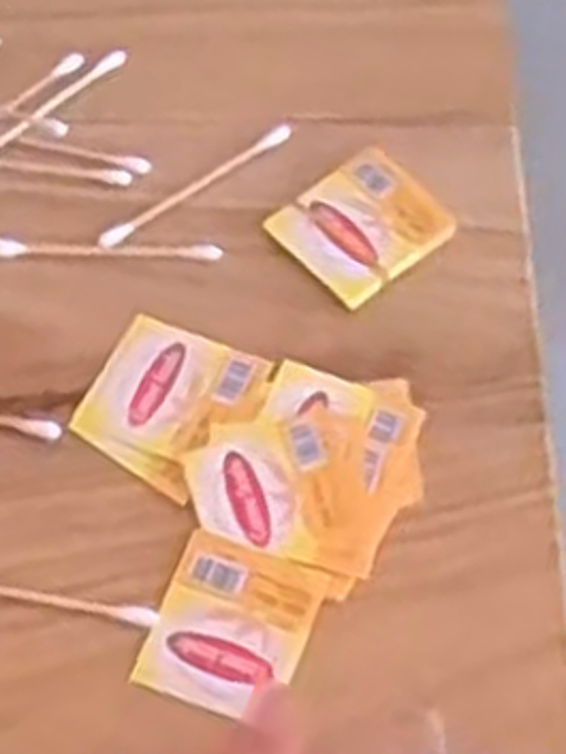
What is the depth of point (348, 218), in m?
0.458
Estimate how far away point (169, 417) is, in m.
0.427
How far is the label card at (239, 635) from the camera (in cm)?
39.1
